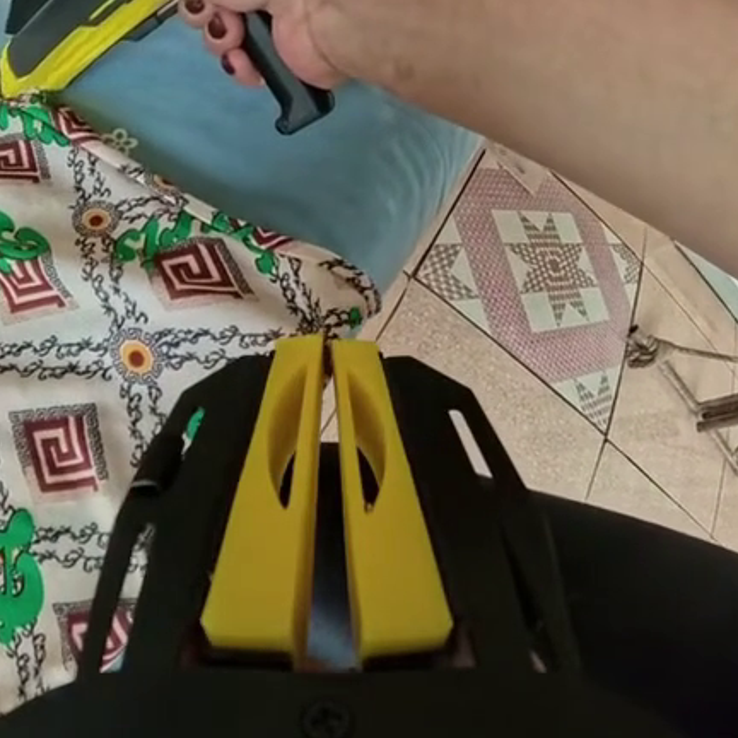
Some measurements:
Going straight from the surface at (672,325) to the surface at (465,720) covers 194.9 centimetres.
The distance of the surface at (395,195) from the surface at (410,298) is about 76.0 centimetres.
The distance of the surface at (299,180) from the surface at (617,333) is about 139.7 centimetres.
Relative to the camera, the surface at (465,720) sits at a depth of 4.8 centimetres.
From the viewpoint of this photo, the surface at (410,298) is 113.6 centimetres away.
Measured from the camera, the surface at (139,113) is 30.7 centimetres away.
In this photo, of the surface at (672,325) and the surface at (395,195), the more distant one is the surface at (672,325).
